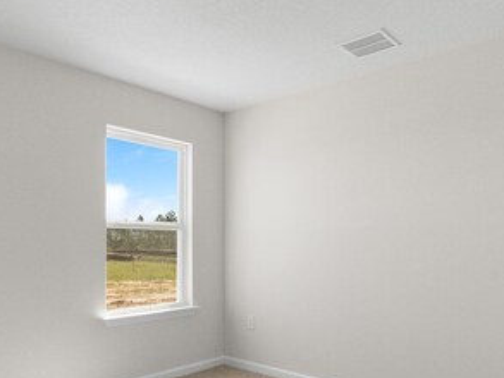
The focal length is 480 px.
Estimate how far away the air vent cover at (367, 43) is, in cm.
293.8
